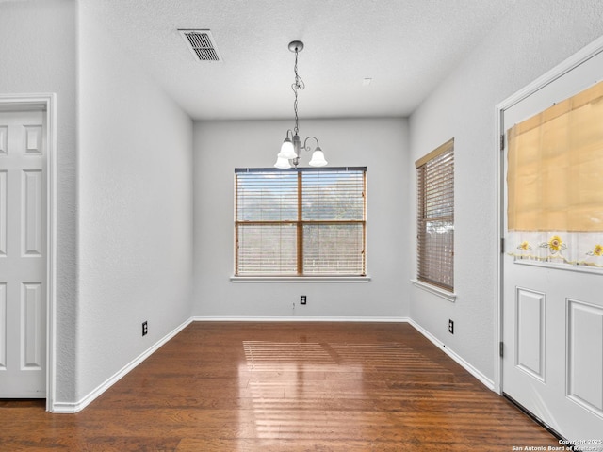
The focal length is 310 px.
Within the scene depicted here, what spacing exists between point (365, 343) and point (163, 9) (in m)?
3.47

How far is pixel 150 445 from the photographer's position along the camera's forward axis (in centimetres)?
179

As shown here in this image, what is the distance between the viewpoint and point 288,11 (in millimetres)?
2240

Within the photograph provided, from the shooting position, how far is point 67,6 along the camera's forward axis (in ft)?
6.91

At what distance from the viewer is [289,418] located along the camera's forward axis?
80.5 inches

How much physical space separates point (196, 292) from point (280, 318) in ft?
3.99

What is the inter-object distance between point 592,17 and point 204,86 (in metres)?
3.08

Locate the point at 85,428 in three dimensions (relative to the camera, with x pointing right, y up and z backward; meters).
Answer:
(-1.34, -1.25, -1.94)

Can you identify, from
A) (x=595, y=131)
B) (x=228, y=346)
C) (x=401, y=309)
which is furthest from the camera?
(x=401, y=309)

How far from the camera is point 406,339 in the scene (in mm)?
3543

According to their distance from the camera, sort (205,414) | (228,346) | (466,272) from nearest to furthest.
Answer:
1. (205,414)
2. (466,272)
3. (228,346)

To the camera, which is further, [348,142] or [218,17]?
[348,142]

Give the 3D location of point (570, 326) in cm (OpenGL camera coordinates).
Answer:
(150, -56, -175)

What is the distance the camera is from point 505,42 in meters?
2.27

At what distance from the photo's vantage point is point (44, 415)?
2059 millimetres

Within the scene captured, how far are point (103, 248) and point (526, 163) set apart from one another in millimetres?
3053

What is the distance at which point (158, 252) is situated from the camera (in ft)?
10.8

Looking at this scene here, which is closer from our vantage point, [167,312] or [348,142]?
[167,312]

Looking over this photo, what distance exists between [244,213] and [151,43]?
2.26 meters

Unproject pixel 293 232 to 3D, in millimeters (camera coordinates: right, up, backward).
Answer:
(-111, -85, -4359)

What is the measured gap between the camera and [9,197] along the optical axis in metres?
2.17

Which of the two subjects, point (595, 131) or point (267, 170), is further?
point (267, 170)

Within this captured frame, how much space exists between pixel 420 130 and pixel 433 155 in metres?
0.54
